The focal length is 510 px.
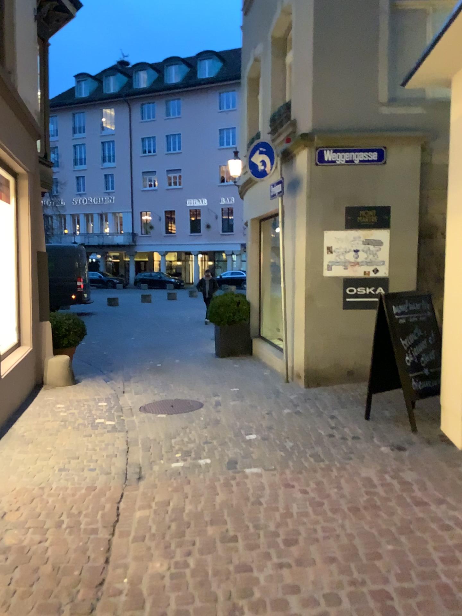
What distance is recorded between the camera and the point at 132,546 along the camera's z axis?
2.69m

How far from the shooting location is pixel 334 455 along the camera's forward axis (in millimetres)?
3969

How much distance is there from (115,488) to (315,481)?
1.37m

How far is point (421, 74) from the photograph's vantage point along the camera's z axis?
13.6 feet

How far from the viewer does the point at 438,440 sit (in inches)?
167

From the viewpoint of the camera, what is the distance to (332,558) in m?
2.48

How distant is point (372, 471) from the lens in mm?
3609

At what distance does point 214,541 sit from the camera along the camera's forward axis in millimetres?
2693

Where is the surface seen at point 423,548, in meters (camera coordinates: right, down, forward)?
(0.97, 1.24, 2.55)

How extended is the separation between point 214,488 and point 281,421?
152 centimetres

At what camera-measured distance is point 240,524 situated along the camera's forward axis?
2877 millimetres

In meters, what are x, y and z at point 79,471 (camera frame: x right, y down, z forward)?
(-1.12, 1.26, 3.77)

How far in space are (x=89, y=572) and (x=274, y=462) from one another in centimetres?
175

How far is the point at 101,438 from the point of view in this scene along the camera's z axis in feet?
14.9

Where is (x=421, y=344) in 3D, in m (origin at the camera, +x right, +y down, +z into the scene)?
(1.81, 0.41, 4.82)
